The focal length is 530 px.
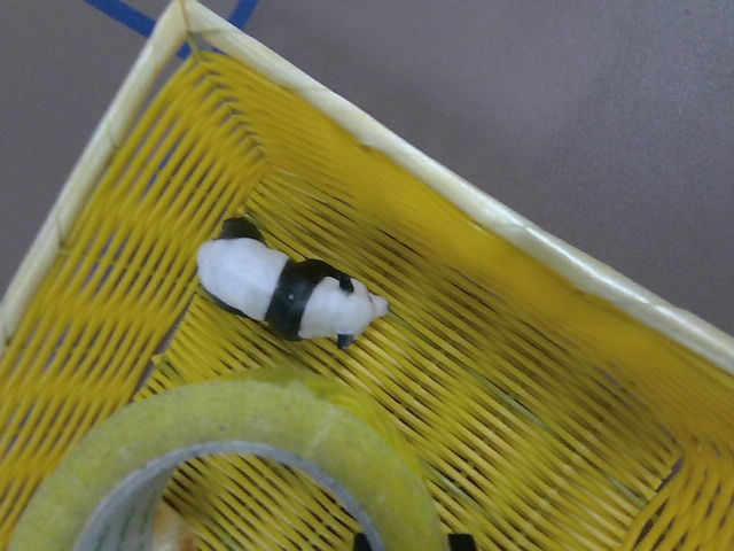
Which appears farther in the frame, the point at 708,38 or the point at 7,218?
the point at 7,218

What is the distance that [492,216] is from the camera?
16.8 centimetres

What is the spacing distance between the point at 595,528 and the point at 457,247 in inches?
4.96

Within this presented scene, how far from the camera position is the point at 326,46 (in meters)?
0.258

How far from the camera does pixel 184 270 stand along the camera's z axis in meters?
0.251

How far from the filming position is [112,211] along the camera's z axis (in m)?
0.219

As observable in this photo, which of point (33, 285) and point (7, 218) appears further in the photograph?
point (7, 218)

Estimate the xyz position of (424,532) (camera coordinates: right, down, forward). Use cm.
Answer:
(1.2, 5.3, 10.8)

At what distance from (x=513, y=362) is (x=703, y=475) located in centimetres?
7.7

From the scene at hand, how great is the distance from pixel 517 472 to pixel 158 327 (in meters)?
0.177

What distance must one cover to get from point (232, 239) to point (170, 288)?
0.054 meters

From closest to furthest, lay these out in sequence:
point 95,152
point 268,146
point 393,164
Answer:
point 393,164, point 95,152, point 268,146

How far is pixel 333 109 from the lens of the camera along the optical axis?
0.185m

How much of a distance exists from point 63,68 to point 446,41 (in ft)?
0.689

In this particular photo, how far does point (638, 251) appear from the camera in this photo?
22.3 centimetres

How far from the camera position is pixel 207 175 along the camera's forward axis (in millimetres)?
236

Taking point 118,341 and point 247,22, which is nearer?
point 118,341

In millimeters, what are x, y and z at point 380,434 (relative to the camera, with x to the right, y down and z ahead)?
(3, 33, 110)

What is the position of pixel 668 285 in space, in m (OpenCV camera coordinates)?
(0.125, 0.005, 0.220)

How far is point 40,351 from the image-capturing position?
0.738ft

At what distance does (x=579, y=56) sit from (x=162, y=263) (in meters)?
0.208

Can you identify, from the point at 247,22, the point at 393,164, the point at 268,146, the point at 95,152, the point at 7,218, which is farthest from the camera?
the point at 7,218

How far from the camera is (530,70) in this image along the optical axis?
0.776 feet
